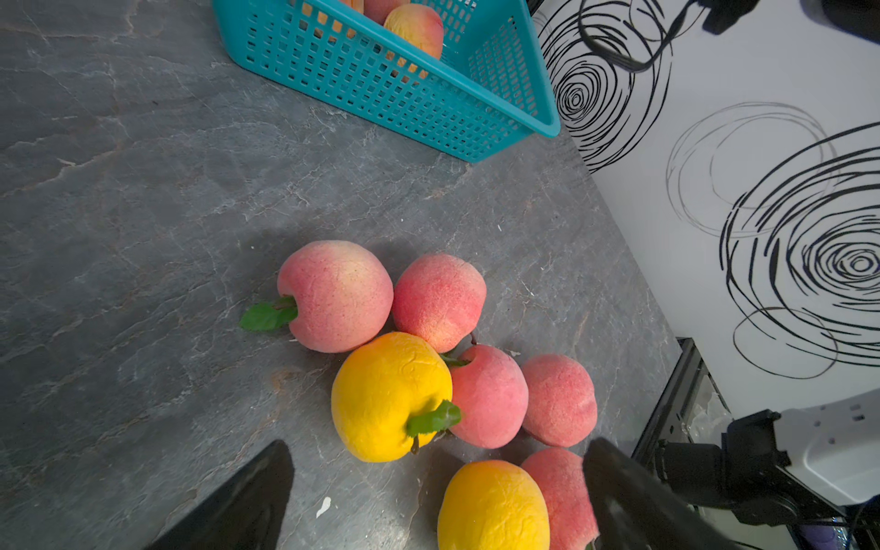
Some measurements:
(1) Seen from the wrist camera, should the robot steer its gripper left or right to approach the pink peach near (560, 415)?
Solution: right
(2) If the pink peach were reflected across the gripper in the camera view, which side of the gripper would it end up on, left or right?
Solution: left
